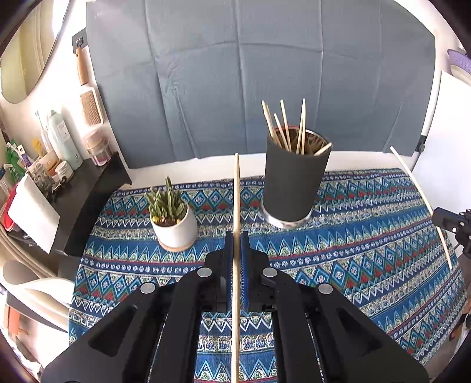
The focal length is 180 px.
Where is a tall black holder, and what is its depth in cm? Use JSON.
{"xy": [293, 177], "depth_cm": 26.7}
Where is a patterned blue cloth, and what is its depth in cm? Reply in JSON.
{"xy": [370, 241], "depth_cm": 29.7}
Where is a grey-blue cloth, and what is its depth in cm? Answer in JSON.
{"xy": [185, 73], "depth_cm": 34.4}
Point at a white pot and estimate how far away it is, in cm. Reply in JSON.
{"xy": [177, 237], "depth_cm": 28.5}
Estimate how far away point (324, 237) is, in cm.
31.7
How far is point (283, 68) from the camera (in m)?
0.34
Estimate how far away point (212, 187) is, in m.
0.43
